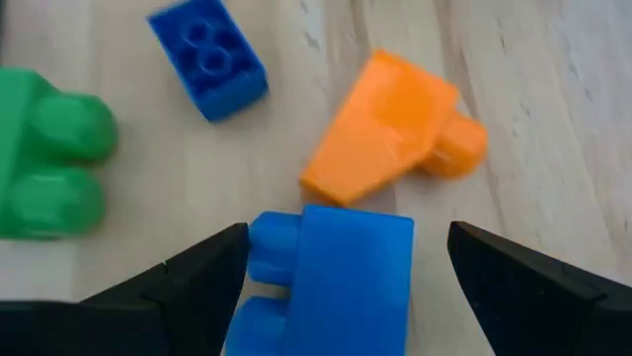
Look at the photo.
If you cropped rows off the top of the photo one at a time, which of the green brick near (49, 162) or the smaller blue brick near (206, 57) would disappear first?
the smaller blue brick
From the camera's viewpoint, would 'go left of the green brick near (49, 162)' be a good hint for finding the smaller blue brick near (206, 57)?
no
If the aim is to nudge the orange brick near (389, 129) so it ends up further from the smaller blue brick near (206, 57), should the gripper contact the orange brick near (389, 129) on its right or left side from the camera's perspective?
left
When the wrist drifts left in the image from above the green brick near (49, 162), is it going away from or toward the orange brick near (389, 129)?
away from
